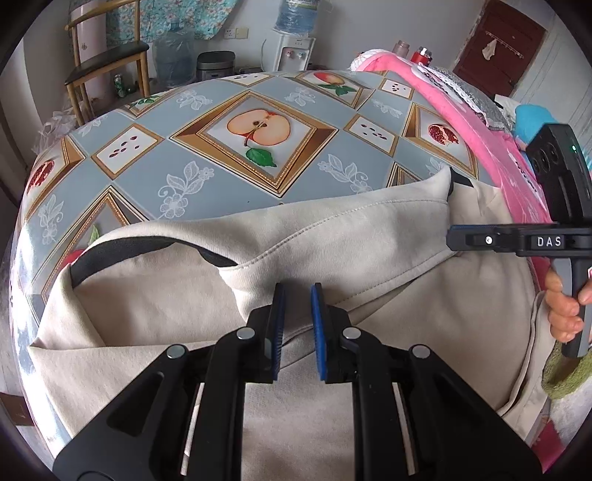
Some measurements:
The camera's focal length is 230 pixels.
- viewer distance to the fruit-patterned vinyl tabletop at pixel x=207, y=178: 0.172 metres
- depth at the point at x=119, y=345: 0.093 metres
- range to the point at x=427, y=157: 0.267 metres
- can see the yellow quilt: 0
